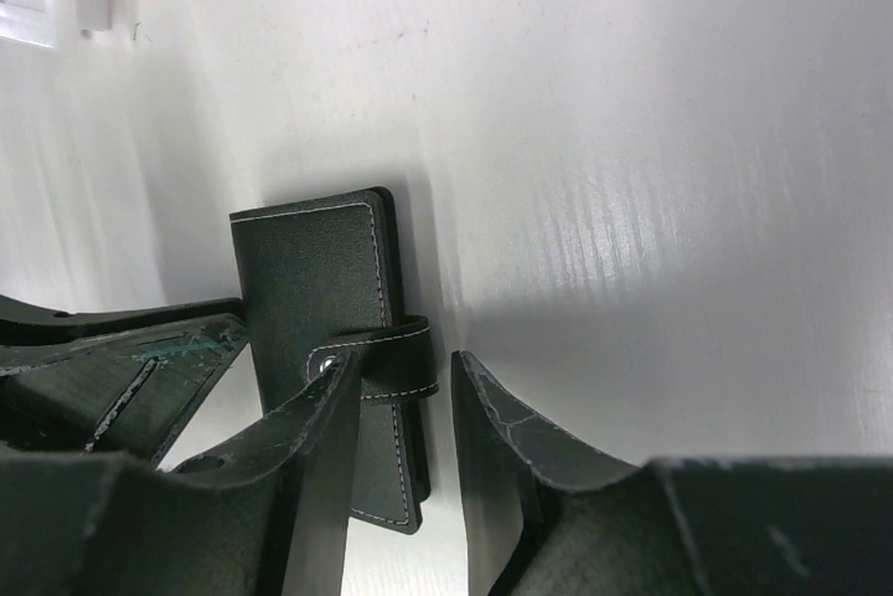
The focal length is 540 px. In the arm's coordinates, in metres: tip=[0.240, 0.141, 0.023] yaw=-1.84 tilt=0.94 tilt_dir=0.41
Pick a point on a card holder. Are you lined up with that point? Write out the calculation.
Card holder: pixel (318, 261)
Where the gripper would land if lowered vertically: (409, 358)
Offset right in the picture: about -0.036 m
Offset up in the picture: about 0.024 m
Picture right, in the arm's axes = (cos(yaw), sin(yaw)) = (cos(-1.84), sin(-1.84)) = (-0.266, -0.964)
Picture up, in the arm's axes = (-sin(yaw), cos(yaw)) = (0.964, -0.266)
Move = offset right * picture right + offset up * picture up = -0.036 * (-0.266, -0.964) + 0.024 * (0.964, -0.266) = (0.033, 0.028) m
Target = tip + move = (0.240, 0.141) + (0.033, 0.028) = (0.273, 0.169) m
Distance to move = sqrt(0.033^2 + 0.028^2) = 0.043 m
Lined up (within 0.02 m)? 0.043 >= 0.02, so no
